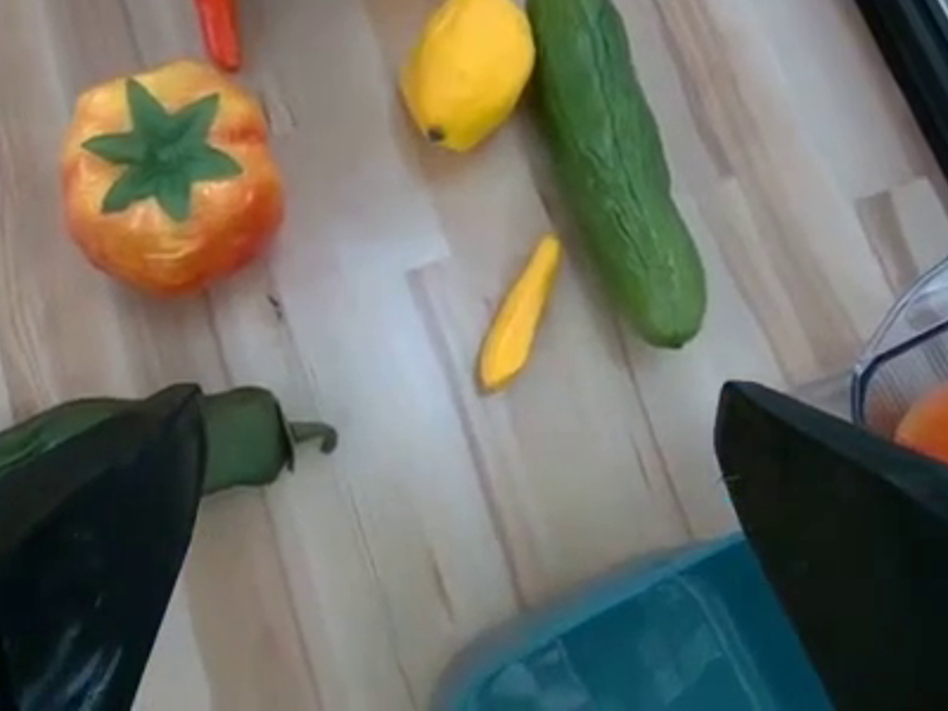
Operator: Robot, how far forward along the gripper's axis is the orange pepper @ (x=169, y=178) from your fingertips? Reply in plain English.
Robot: The fingertips would draw level with the orange pepper @ (x=169, y=178) after a forward move of 14.4 centimeters.
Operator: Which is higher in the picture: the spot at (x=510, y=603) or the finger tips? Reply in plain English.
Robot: The finger tips are higher in the picture.
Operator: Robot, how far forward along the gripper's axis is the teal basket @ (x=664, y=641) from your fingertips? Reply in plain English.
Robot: The fingertips would draw level with the teal basket @ (x=664, y=641) after a forward move of 11.9 centimeters.
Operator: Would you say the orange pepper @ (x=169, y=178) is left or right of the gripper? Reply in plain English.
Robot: From the hand's current position, the orange pepper @ (x=169, y=178) is to the left.
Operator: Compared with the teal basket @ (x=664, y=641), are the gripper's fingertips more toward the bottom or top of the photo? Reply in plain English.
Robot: The gripper's fingertips are nearer the top of the photo than the teal basket @ (x=664, y=641).
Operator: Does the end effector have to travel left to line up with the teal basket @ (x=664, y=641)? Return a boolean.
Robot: false
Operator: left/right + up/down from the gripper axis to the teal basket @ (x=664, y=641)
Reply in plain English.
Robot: The in-plane displacement from the gripper axis to the teal basket @ (x=664, y=641) amounts to 8.7 centimeters right and 16.0 centimeters down.
